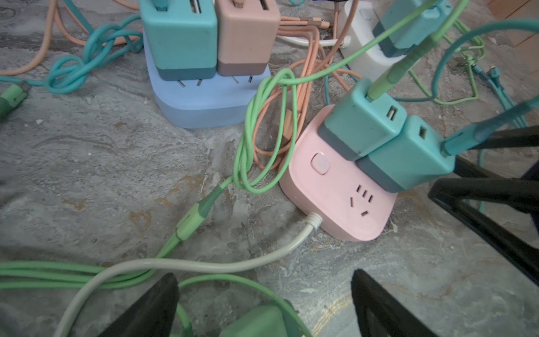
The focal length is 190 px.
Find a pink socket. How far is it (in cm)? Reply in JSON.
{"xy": [335, 189], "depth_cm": 15.3}
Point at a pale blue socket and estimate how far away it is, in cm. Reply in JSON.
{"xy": [204, 99], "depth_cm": 14.6}
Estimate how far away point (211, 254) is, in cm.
14.4
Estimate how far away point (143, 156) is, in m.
0.151
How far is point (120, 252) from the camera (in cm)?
13.0
